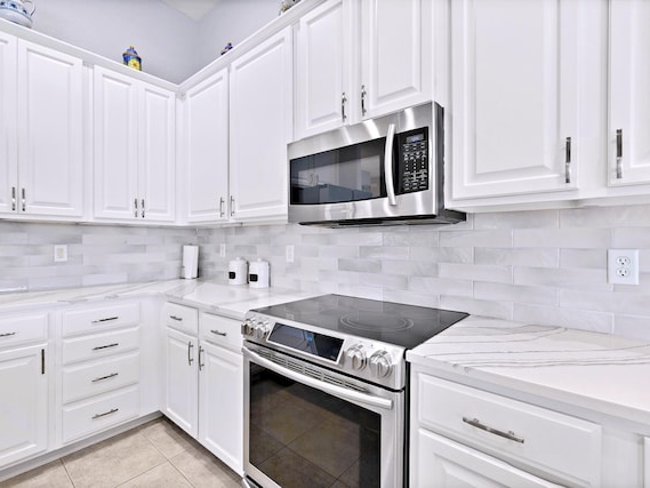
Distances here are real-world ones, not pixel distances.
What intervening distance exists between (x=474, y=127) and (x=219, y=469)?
2.07 metres

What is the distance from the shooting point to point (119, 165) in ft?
7.67

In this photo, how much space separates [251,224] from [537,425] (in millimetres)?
2053

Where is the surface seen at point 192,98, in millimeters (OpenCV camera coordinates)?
(-1015, -1108, 2536)

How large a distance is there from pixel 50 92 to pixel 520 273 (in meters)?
2.78

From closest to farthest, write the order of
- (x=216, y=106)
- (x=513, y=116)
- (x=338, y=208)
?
(x=513, y=116)
(x=338, y=208)
(x=216, y=106)

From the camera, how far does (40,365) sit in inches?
69.5

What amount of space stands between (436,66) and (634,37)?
22.4 inches

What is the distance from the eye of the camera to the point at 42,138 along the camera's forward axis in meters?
2.00

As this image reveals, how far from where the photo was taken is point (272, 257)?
2386mm

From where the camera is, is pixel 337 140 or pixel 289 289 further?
pixel 289 289

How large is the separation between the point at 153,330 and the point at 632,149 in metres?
2.48

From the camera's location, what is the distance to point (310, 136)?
170 cm

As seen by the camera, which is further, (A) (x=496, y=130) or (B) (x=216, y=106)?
(B) (x=216, y=106)

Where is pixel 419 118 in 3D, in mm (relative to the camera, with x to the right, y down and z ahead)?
(361, -481, 1304)

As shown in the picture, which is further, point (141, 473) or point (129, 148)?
point (129, 148)

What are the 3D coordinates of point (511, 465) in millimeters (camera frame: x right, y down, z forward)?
(481, 574, 891)

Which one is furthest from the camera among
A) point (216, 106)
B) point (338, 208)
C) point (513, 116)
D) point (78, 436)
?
point (216, 106)

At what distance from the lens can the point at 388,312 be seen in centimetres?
156

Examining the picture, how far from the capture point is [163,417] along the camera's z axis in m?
2.30

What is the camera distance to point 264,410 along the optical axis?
147cm

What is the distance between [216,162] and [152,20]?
162 centimetres

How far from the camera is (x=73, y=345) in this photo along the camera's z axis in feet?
6.18
